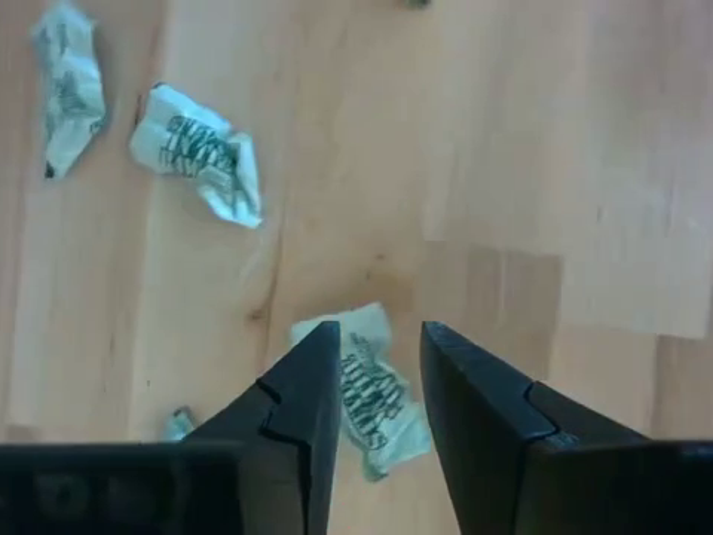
Prompt: If you rotated this photo by 180 degrees, would the crinkled packet at [61, 34] be the lower of the two, compared with the stray packet at [187, 143]?
Response: Yes

Prompt: To tow the crinkled packet at [61, 34] closer to the centre of the photo, which side of it should the rope be tied to, left or right?
Response: Right

Prompt: If the robot clears objects from left to right in the image, which does it pick first, the stray packet at [187, 143] or the crinkled packet at [61, 34]?
Response: The crinkled packet

Prompt: Which of the stray packet at [187, 143] or the crinkled packet at [61, 34] leaves more empty space between itself and the top of the image?
Response: The stray packet

